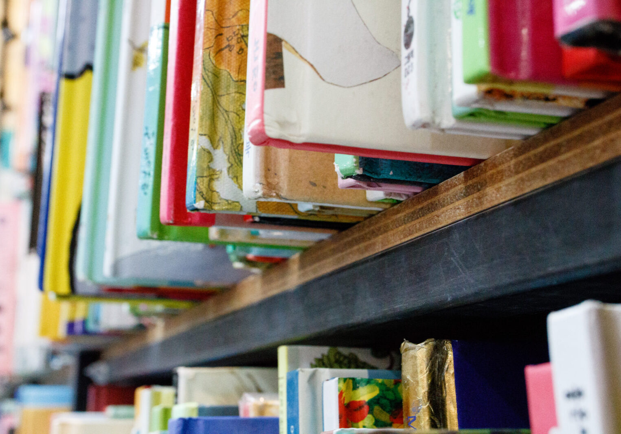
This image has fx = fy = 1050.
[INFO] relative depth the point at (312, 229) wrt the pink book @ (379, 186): 0.141 m
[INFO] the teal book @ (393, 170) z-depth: 0.646 m
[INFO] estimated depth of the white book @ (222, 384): 1.001 m
